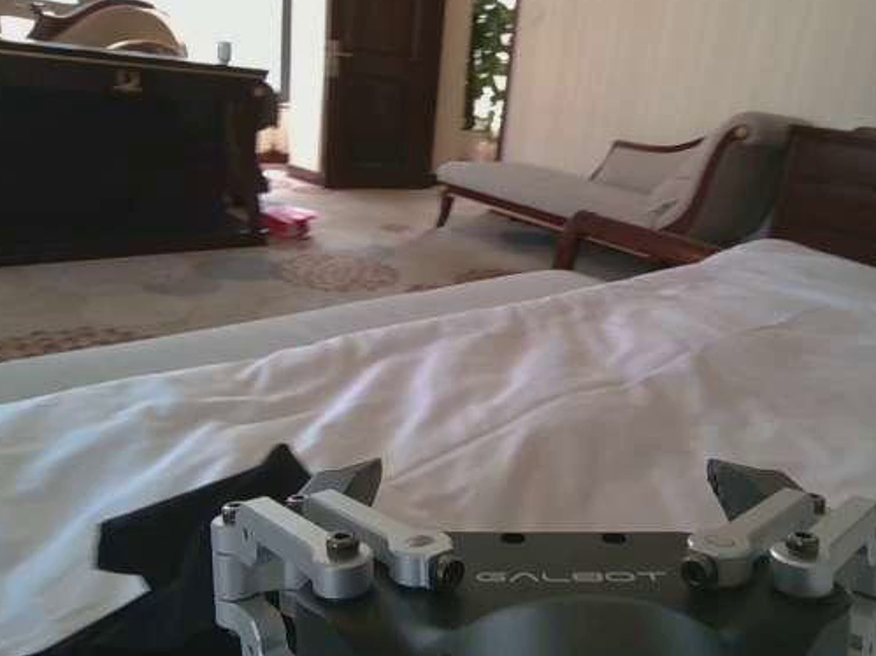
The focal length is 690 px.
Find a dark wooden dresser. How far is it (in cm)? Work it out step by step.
Pixel: (97, 153)
Endpoints: (114, 53), (114, 255)
Apparent size = 255 - 53 = 202 px
Real size ≈ 81.8 cm
Depth = focal length × real size / apparent size = 690 × 81.8 / 202 = 279.4 cm
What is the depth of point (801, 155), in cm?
287.1
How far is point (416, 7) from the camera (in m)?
4.892
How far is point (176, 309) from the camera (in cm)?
244.0
